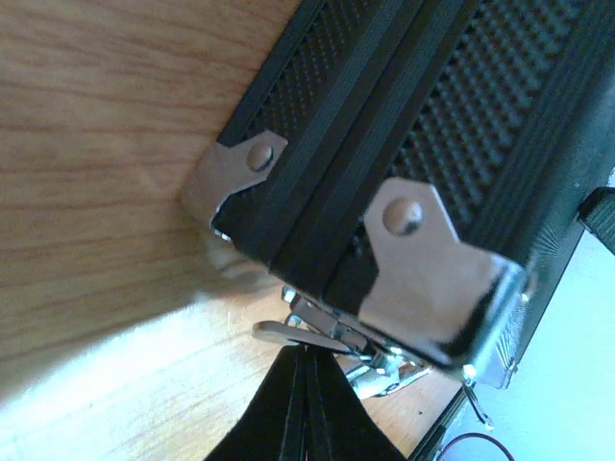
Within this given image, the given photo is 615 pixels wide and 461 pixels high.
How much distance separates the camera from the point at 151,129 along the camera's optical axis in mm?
70

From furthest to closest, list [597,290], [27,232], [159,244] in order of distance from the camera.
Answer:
1. [597,290]
2. [159,244]
3. [27,232]

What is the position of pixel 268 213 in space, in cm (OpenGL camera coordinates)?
(-0.6, 0.3, -6.4)

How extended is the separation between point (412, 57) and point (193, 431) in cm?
11.6

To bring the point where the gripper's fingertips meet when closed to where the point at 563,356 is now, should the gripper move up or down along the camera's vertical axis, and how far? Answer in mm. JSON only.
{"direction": "down", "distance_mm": 181}

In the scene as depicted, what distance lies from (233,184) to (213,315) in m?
0.046

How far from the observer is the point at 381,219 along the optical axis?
5.4 cm

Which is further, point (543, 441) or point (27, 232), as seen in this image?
point (543, 441)

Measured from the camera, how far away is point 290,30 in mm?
82

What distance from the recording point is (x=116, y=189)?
0.069m

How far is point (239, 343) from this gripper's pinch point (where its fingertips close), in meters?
0.028

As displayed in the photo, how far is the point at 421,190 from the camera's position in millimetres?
53

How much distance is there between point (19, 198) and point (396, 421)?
1.149 feet

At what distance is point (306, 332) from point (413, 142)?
5.4cm

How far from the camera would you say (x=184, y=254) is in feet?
0.284

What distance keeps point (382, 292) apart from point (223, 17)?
0.060 metres

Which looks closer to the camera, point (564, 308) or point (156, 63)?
point (156, 63)

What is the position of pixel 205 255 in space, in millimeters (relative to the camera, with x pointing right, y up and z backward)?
(-24, -6, -92)

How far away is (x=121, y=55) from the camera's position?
0.062 metres

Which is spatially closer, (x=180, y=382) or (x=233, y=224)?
(x=233, y=224)

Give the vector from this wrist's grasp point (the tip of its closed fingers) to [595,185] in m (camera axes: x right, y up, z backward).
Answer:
(0.141, 0.057, -0.086)

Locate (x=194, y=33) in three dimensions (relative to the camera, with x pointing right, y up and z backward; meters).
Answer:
(-0.020, 0.037, -0.069)

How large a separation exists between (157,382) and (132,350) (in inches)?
0.59

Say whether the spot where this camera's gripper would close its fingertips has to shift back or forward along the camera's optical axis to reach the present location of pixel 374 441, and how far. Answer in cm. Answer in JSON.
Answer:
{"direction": "back", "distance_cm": 4.3}

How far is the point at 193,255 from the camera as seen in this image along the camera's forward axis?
8.9 cm

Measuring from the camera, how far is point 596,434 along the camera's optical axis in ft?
2.083

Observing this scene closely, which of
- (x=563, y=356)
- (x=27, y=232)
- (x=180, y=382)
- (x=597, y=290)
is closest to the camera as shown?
(x=27, y=232)
